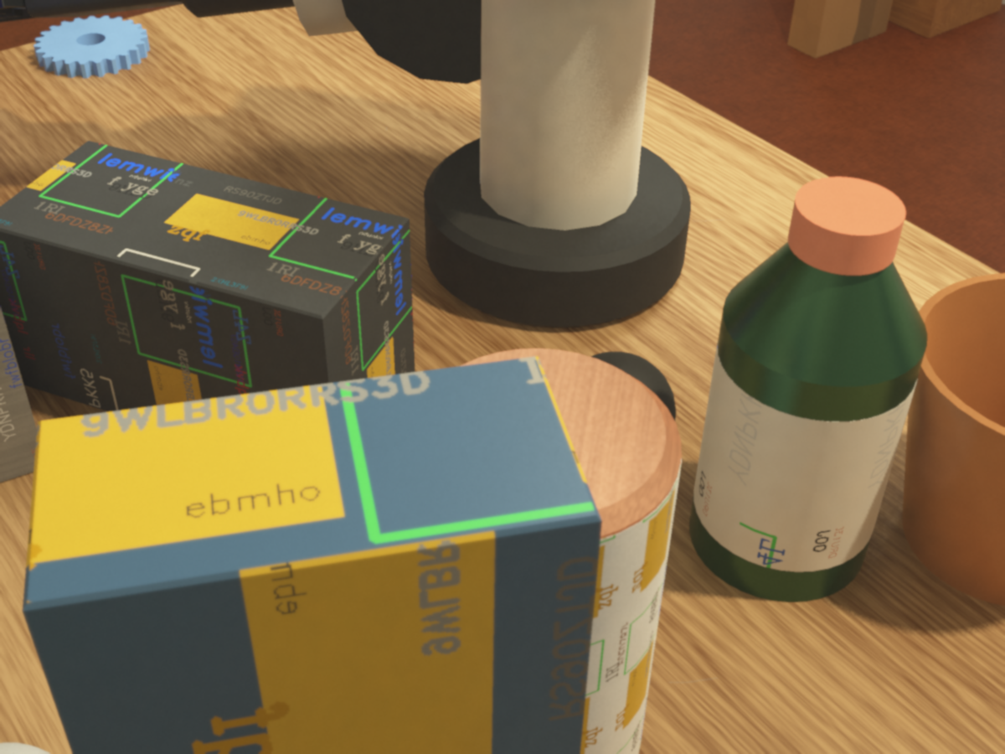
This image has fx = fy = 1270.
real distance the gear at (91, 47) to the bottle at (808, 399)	0.49 meters
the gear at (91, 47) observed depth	0.69 meters
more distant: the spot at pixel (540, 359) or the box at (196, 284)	The box at (196, 284)
